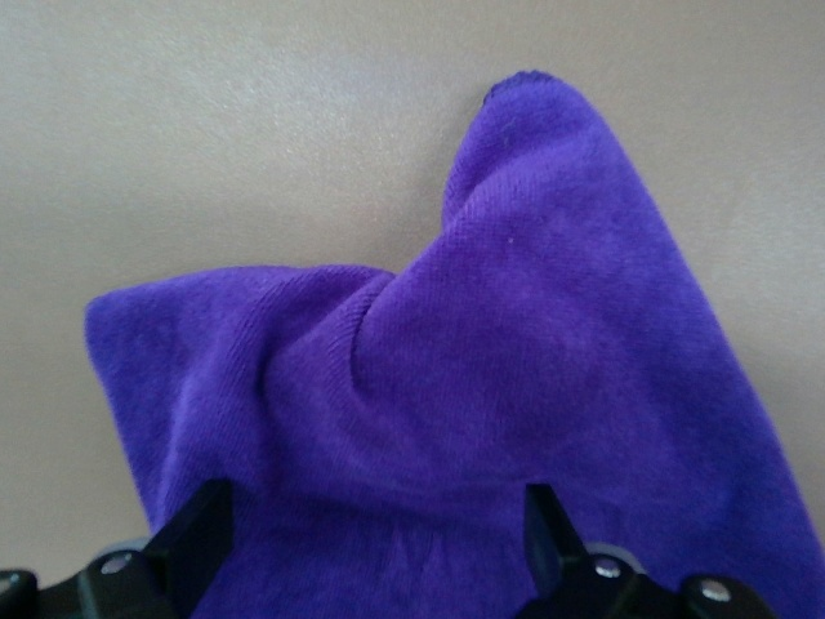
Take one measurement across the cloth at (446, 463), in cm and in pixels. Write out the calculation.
True size ≈ 16.0 cm
Edge pixels: (210, 589), (716, 321)
Apparent size = √((716 - 210)² + (589 - 321)²) = 573 px
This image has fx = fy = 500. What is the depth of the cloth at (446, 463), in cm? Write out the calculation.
Distance = focal length · true size / apparent size = 500 · 16.0 / 573 = 14.0 cm
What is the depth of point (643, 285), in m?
0.13
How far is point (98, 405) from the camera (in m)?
0.17
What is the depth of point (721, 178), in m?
0.14
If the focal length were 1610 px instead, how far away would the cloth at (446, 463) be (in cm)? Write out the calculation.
Distance = focal length · true size / apparent size = 1610 · 16.0 / 573 = 45.0 cm
